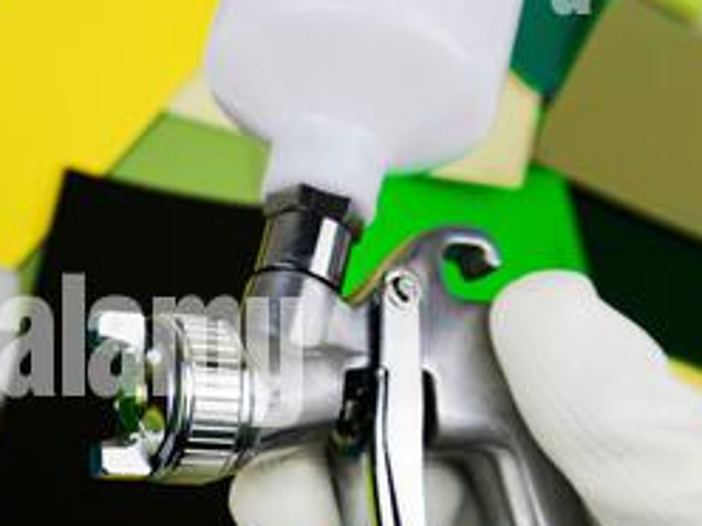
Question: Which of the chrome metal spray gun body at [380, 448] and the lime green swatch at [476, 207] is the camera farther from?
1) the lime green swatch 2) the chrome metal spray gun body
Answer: 1

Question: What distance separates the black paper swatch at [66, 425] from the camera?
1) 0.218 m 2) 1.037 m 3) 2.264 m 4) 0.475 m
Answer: 4

